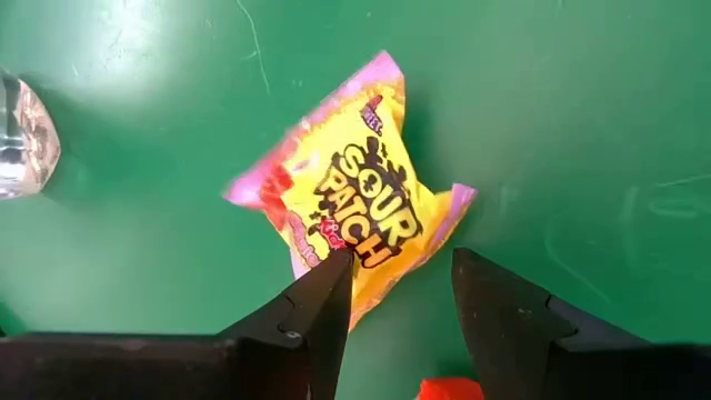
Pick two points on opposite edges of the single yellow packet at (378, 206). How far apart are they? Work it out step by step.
Actual size ≈ 5.8 cm
Opposite edges: (302, 122), (426, 260)
Apparent size = sqrt((426 - 302)^2 + (260 - 122)^2) = 186 px
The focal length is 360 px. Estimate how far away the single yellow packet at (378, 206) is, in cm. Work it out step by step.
Distance = focal length * actual size / apparent size = 360 * 5.8 / 186 = 11.2 cm
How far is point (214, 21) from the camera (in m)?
0.160
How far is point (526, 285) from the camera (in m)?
0.078
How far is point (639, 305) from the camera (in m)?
0.098
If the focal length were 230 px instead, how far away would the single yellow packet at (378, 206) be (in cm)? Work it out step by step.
Distance = focal length * actual size / apparent size = 230 * 5.8 / 186 = 7.2 cm
